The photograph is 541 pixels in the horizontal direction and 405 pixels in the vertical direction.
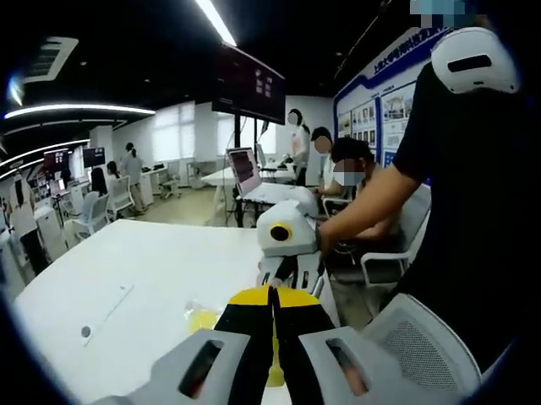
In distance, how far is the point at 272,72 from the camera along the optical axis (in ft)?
2.792

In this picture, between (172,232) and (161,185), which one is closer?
(172,232)

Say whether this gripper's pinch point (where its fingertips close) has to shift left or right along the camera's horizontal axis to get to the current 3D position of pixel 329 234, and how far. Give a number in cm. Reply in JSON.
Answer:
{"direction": "right", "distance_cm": 9.0}

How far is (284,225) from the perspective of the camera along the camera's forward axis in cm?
20.6

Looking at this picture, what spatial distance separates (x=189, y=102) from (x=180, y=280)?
17.174 ft

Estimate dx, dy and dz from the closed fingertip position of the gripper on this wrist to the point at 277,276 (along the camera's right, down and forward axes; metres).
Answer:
(0.007, 0.044, 0.093)

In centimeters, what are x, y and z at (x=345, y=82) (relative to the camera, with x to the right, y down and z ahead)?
(149.7, -253.1, 292.3)

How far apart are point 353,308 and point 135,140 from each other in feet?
21.566

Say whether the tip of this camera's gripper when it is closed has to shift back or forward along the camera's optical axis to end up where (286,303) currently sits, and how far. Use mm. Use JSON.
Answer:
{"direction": "back", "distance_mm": 46}

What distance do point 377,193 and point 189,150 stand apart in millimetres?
5058

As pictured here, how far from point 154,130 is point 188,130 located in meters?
1.243

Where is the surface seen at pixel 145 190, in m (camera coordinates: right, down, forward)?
(-2.897, -0.279, 3.294)

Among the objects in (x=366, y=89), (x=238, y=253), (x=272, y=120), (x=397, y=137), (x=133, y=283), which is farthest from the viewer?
(x=366, y=89)

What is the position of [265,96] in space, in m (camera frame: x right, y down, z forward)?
(-0.049, -0.572, 0.846)

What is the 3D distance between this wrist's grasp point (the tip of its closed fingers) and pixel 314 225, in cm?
11.4

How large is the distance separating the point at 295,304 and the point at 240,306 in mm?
27

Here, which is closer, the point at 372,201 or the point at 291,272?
the point at 291,272

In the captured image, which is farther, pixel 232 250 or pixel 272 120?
pixel 272 120

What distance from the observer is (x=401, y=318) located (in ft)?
0.601

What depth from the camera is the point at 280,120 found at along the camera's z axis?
3.354 ft

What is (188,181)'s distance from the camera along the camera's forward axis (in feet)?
14.906

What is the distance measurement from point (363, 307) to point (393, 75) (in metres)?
2.432

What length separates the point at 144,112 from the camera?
373.6 centimetres

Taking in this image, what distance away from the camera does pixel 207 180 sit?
2.112 m

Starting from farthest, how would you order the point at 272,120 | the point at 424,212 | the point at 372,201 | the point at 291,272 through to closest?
the point at 272,120 → the point at 424,212 → the point at 372,201 → the point at 291,272

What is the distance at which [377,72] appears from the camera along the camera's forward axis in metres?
1.652

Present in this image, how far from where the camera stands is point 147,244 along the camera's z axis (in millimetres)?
602
